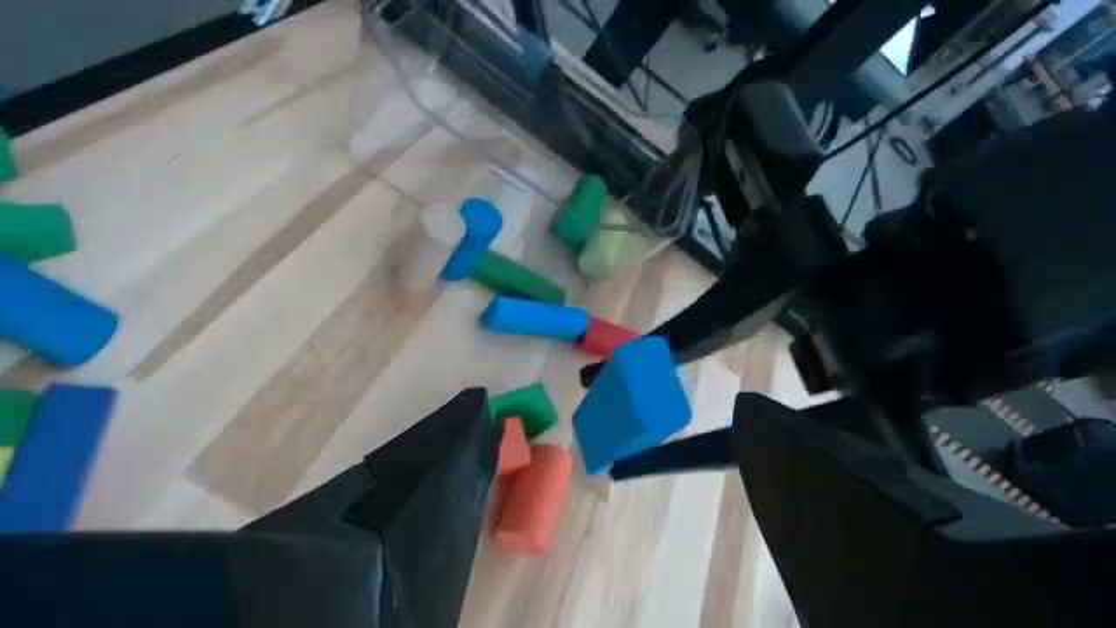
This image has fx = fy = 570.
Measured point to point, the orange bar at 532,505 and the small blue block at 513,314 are 13.1cm apart.
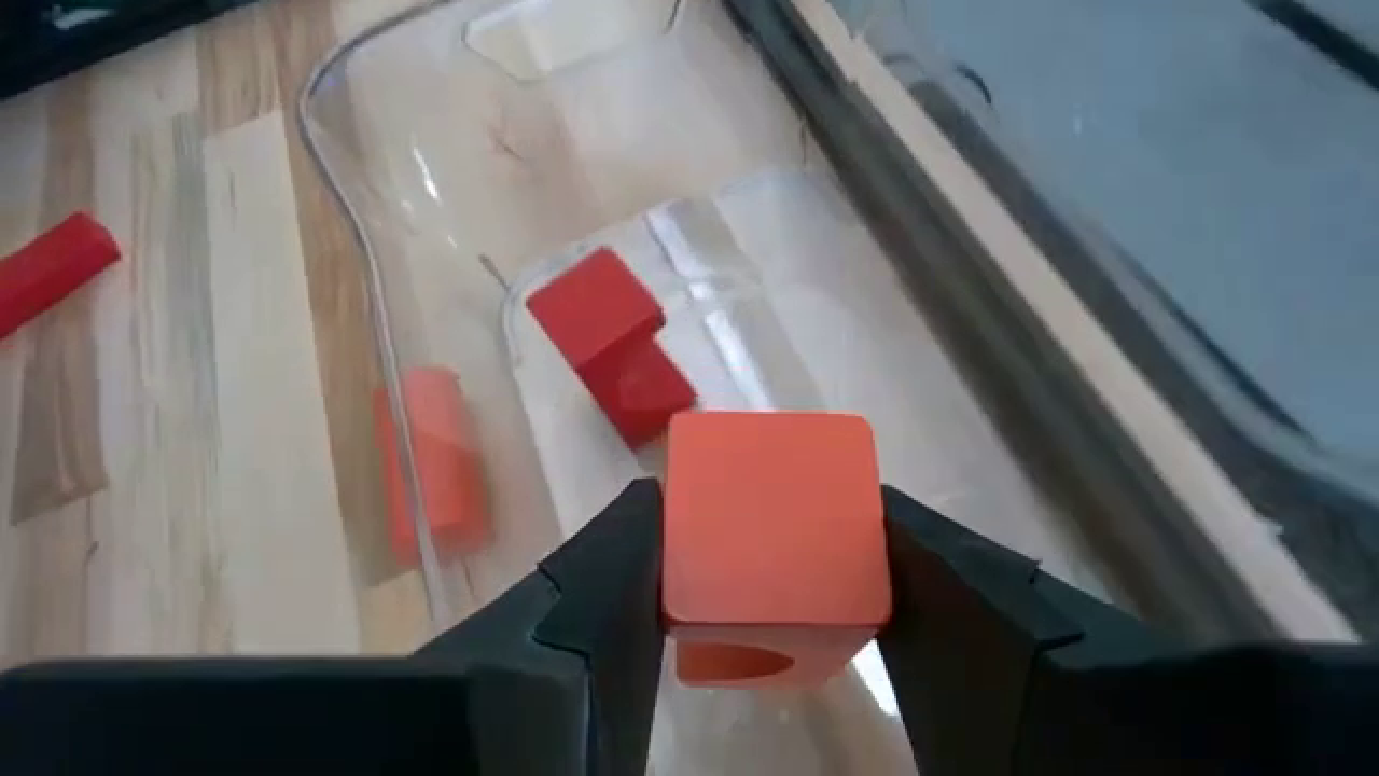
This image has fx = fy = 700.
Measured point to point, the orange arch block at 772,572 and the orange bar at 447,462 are 16.9cm apart.
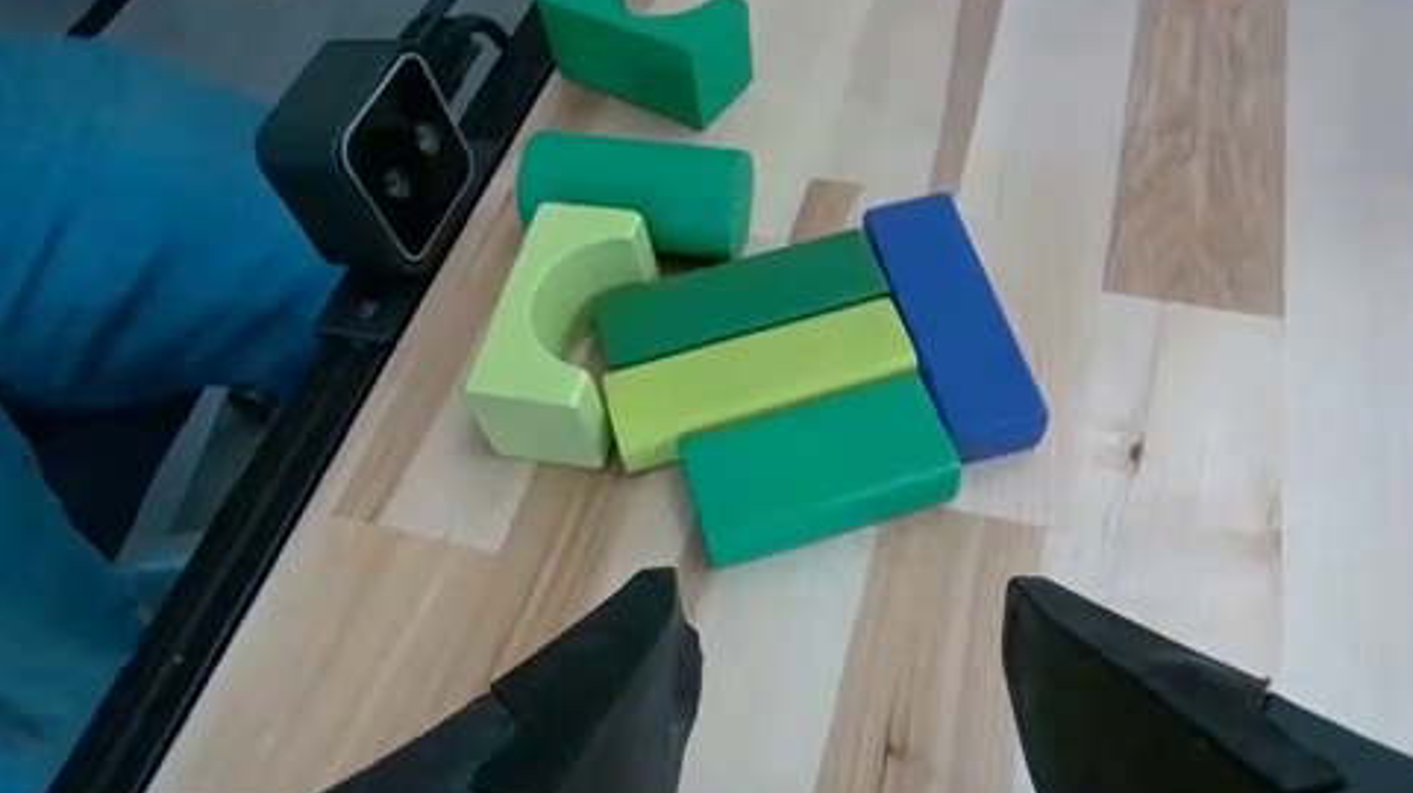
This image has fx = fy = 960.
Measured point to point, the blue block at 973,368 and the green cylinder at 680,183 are 9.2cm apart.
